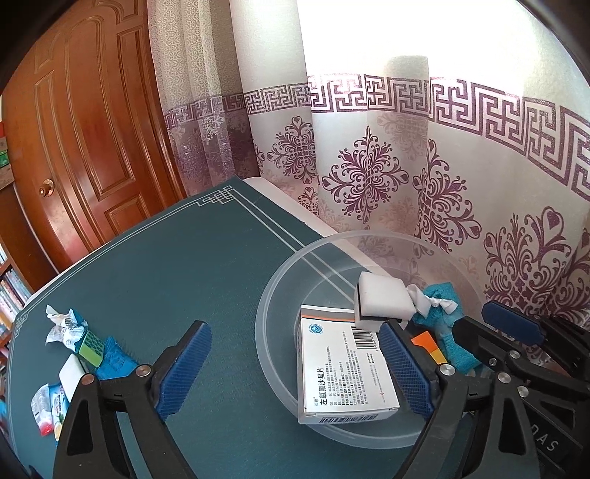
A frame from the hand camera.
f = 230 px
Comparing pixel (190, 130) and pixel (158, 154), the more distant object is pixel (158, 154).
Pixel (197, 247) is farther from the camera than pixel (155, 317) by 9.1 cm.
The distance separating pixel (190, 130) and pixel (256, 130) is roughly 17.1 cm.
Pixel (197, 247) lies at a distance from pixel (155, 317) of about 13.0 cm.
